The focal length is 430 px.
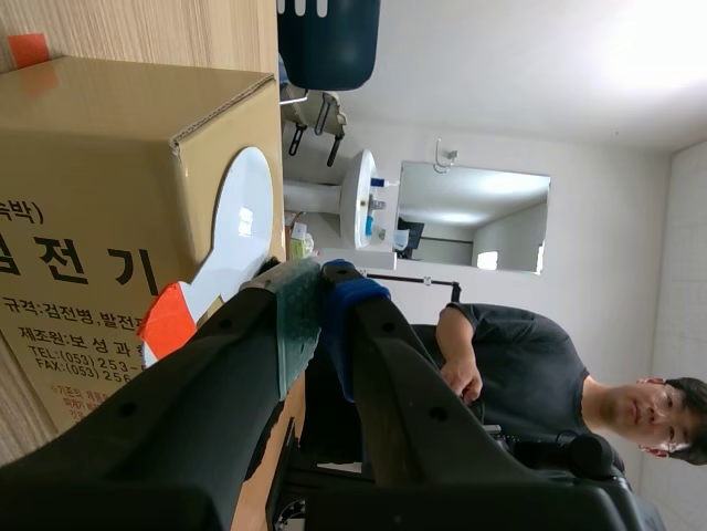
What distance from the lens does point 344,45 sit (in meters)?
1.044

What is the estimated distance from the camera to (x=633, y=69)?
1.781 metres

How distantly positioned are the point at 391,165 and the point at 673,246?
1.694 metres

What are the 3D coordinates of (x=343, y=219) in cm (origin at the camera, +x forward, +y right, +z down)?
(231.2, -9.3, -23.2)

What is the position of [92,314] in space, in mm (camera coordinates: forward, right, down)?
(170, -107, 21)

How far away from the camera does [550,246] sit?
8.403 feet

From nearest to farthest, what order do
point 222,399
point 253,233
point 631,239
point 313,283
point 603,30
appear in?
point 222,399, point 313,283, point 253,233, point 603,30, point 631,239

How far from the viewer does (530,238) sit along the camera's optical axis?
2.642 metres

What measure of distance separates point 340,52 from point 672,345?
2.430 metres

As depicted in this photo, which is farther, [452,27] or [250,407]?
[452,27]

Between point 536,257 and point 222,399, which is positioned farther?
point 536,257

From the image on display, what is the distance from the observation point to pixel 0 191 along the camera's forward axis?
5.61 inches

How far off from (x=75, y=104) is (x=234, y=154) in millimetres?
55

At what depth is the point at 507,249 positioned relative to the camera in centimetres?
268.6

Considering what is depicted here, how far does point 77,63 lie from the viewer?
0.640 ft

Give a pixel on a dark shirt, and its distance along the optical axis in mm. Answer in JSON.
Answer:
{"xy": [519, 377], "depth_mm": 1022}

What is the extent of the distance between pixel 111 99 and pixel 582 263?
109.41 inches

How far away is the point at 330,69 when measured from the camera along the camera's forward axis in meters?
1.060
